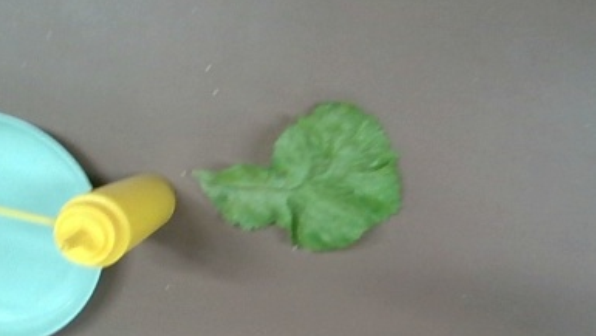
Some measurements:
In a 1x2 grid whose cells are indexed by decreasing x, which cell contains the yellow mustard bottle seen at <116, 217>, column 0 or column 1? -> Column 1
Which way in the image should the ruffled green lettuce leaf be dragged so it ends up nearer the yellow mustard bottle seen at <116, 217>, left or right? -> Left
